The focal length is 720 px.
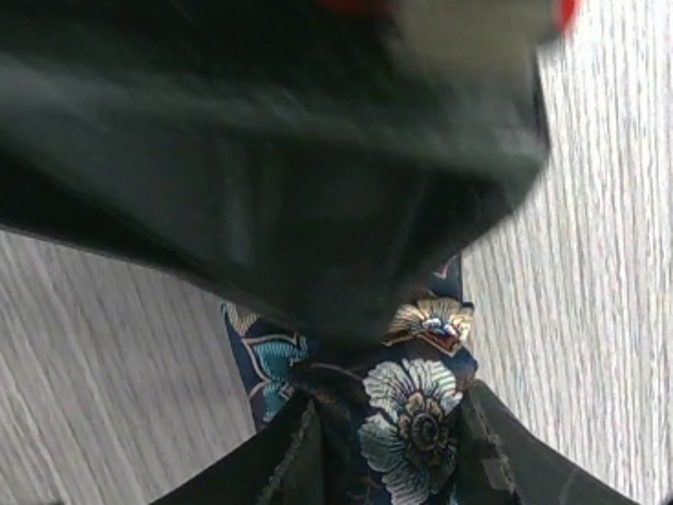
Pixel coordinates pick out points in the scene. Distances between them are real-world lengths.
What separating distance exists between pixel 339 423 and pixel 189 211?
0.175ft

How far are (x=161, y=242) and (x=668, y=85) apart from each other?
106mm

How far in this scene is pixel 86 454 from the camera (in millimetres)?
171

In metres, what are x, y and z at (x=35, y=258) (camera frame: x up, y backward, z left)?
(-0.002, -0.155, 0.061)

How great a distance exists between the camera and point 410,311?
13.0 centimetres

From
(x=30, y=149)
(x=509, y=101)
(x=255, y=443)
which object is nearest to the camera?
(x=509, y=101)

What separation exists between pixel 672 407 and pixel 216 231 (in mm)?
130

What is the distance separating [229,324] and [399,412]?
0.123ft

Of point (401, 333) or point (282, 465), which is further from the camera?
point (401, 333)

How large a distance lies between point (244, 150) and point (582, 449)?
13.2cm

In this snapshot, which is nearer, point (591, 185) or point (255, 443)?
point (255, 443)

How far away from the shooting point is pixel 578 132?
145 mm

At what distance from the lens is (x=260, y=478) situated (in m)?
0.090

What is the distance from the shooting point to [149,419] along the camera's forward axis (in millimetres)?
168

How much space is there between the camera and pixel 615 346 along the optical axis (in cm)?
16.1

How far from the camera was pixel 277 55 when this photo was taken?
5.0 centimetres

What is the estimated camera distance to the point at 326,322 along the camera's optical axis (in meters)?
0.109

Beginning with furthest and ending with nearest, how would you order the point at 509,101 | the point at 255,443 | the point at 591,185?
the point at 591,185 > the point at 255,443 > the point at 509,101

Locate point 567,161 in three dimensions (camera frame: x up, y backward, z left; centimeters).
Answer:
(1.9, -14.7, -4.8)

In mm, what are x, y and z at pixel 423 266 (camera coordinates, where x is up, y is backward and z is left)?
(-2, -90, -11)

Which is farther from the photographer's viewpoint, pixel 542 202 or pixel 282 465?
pixel 542 202

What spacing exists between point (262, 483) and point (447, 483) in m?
0.049

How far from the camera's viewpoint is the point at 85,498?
6.91 inches
